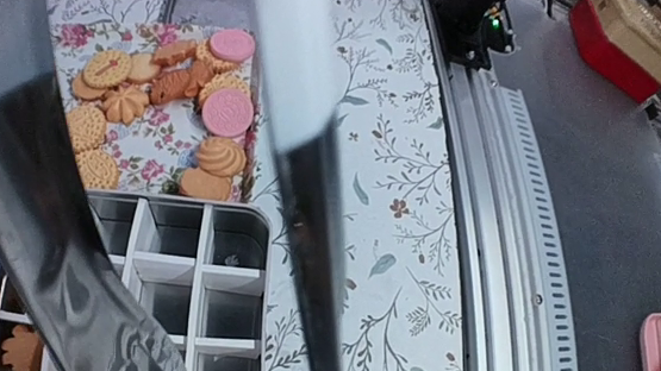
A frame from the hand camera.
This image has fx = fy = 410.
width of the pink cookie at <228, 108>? The physical width of the pink cookie at <228, 108> comes out to 4.4 cm.
